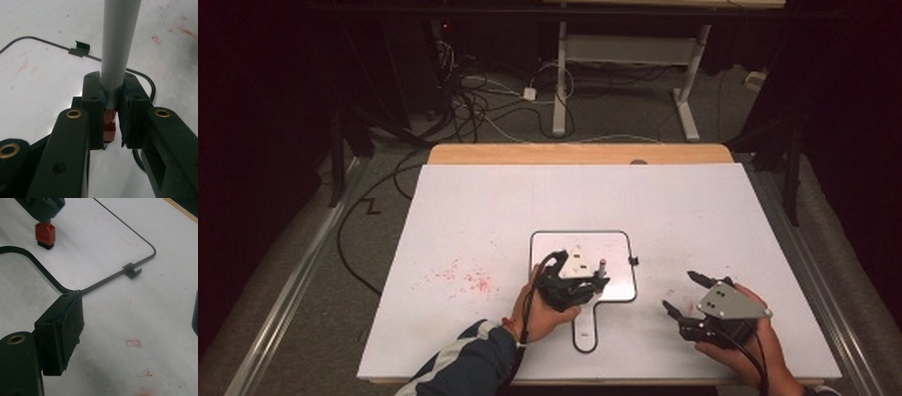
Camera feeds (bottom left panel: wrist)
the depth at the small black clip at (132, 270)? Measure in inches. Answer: 8.4
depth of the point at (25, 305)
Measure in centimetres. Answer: 15.7
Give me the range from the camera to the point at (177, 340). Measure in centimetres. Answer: 17.3
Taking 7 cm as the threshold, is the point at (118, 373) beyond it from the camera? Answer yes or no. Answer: yes
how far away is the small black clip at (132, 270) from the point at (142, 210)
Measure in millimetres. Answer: 188
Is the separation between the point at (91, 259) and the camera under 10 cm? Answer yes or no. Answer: no
